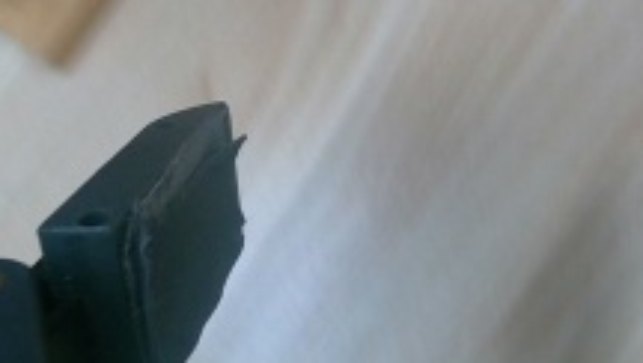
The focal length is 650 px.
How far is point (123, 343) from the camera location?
77mm

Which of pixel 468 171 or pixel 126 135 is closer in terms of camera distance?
pixel 468 171

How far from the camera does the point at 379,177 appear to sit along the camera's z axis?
0.560ft

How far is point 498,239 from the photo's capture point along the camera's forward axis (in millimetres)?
154

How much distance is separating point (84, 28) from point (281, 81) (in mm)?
79

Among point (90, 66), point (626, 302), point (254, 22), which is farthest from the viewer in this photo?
point (90, 66)

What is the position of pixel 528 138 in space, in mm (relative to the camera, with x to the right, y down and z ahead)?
(52, -11, 156)

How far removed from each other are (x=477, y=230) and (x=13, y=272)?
10.9 cm

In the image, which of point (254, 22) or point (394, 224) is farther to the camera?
point (254, 22)

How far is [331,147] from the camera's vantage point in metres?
0.178

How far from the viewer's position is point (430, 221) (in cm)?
16.2

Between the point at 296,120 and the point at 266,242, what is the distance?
0.035 metres

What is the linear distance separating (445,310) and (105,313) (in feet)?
0.322

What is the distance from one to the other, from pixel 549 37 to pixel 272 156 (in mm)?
82

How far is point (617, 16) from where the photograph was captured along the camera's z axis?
153 mm

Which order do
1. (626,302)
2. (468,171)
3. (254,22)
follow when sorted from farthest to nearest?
(254,22), (468,171), (626,302)

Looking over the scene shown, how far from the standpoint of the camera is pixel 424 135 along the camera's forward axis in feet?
0.550

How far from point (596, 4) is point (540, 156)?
0.042 metres

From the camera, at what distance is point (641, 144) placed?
144 millimetres

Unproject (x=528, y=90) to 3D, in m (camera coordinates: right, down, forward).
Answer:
(0.053, -0.023, 0.159)

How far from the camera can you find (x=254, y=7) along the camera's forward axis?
20.0 centimetres

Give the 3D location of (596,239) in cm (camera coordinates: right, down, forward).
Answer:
(6.5, 1.4, 14.4)

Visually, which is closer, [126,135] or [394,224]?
[394,224]
